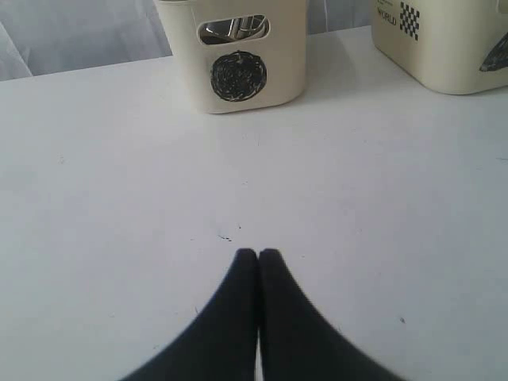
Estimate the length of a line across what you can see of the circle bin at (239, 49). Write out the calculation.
Physical span ≈ 15.4 cm
Opposite edges: (175, 56), (305, 56)
Span in the image = 305 - 175 = 130 px
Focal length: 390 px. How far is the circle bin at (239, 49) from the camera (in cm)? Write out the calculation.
Distance from the camera = focal length · physical span / span in the image = 390 · 15.4 / 130 = 46.2 cm
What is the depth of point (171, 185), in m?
0.404
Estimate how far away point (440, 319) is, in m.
0.248
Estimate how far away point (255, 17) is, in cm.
43.5
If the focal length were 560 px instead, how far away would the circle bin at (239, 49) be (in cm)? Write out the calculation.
Distance from the camera = focal length · physical span / span in the image = 560 · 15.4 / 130 = 66.3 cm
